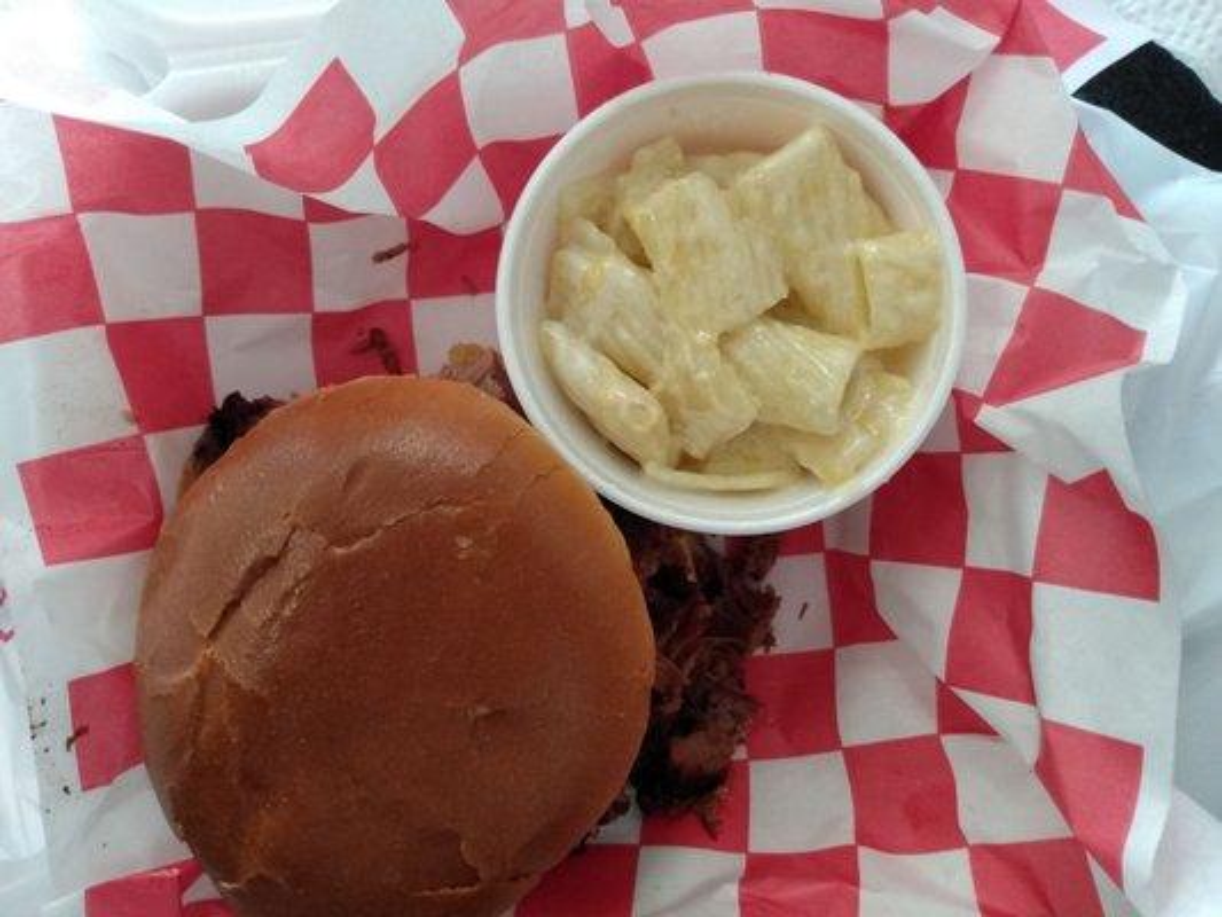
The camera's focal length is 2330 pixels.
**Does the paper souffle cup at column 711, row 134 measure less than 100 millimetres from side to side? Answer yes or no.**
Yes.

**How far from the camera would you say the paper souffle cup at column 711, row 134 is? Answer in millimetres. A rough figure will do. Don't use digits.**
Four hundred forty-five millimetres.

